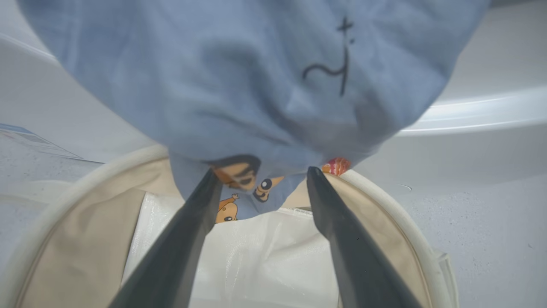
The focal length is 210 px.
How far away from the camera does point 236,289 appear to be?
26.1 cm

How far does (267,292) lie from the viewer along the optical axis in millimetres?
257

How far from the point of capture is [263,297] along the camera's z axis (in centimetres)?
25.8

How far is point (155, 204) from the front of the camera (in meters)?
0.246

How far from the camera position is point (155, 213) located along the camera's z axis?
0.246m
